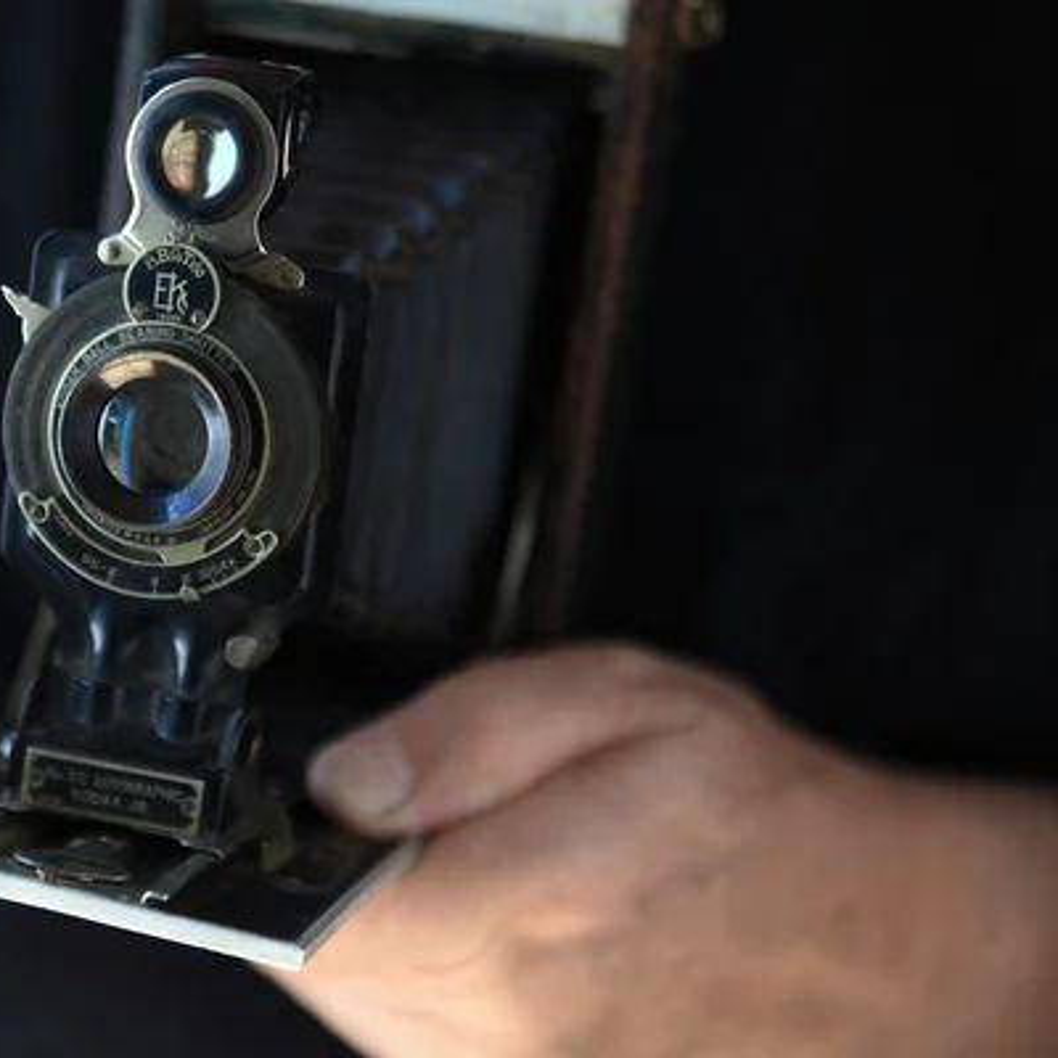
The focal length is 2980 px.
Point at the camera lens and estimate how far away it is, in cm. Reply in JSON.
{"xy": [202, 157], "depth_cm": 42.7}
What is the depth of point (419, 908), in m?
0.49
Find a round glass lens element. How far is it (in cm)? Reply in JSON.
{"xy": [154, 435], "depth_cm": 43.7}
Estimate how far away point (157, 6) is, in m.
0.51
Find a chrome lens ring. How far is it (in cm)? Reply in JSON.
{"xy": [149, 440], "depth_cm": 43.8}
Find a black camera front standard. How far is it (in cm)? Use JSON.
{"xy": [167, 548], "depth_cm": 44.1}
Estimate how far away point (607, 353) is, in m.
0.53
